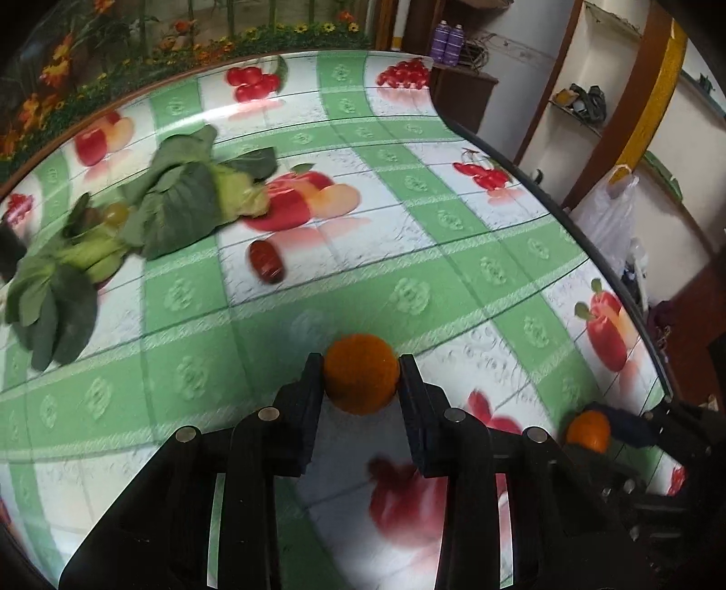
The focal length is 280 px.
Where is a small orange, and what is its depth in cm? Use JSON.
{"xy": [361, 369], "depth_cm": 10.2}
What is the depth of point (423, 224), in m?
0.196
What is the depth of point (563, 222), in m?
0.225
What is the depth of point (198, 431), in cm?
6.7
